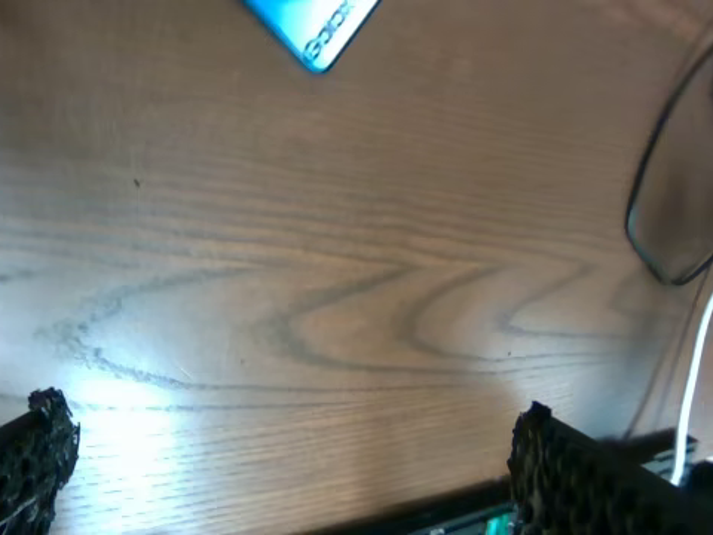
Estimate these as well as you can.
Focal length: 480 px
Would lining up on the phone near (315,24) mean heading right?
Yes
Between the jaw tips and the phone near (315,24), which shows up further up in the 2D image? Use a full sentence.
In the 2D image, the phone near (315,24) appears further up.
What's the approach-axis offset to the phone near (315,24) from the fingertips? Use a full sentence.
In the pointing direction, the distance still to close between the jaws and the phone near (315,24) is 19.2 centimetres.
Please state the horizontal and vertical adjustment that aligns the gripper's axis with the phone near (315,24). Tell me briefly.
Go 1.2 centimetres to the right and 7.6 centimetres up.
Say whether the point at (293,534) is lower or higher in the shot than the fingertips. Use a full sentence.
In the shot, the point at (293,534) appears lower than the fingertips.
